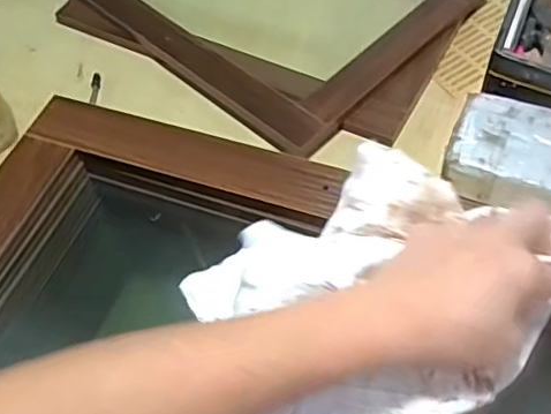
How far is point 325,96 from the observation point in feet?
2.409

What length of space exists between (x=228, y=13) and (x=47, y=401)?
70.1cm

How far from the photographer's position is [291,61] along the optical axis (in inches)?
31.15

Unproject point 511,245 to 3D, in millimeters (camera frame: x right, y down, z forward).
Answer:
(129, 21, 345)

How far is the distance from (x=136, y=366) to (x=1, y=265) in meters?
0.213

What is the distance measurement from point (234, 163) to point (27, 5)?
0.441 meters

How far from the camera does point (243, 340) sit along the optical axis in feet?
0.987

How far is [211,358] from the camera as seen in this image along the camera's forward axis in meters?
0.293

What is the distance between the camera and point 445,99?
0.749m

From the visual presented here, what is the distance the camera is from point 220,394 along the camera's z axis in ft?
0.950

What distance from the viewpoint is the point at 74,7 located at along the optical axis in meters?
0.864

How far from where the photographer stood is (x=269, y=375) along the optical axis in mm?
296

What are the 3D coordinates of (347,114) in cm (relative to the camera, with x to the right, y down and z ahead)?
(8.2, -10.3, 72.6)

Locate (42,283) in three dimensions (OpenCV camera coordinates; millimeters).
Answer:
(-175, 58, 493)

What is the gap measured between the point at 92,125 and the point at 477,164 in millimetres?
360

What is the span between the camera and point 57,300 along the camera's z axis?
0.512 meters

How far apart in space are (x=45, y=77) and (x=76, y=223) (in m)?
0.342

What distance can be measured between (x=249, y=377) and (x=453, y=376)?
13.4cm
